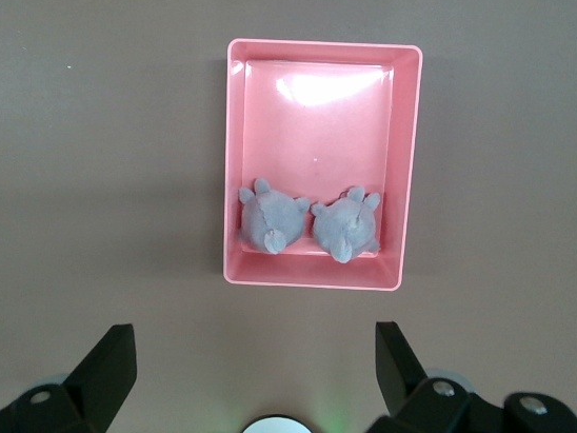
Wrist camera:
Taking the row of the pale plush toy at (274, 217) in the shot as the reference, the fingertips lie below it.
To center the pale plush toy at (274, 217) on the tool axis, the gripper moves 0.3 centimeters to the right and 3.9 centimeters down.
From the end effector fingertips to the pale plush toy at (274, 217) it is 41.6 centimeters.
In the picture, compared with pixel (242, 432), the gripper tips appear higher.
